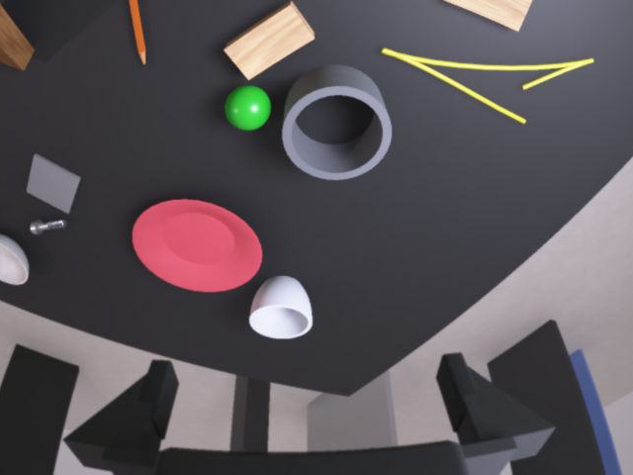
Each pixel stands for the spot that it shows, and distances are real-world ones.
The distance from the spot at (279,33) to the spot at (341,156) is 12.9cm.
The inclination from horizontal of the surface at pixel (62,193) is 0 deg.
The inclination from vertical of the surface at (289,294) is 7 deg.
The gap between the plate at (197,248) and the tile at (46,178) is 8.4cm.
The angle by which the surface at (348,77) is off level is 90 deg.
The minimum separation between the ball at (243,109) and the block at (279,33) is 0.6cm.
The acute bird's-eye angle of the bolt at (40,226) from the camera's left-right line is 5 deg.
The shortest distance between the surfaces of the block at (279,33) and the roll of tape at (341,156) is 2.8cm.
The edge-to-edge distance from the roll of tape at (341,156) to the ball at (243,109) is 1.2cm.
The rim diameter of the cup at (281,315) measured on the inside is 7.1cm.
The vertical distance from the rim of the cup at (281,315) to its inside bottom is 5.3cm.
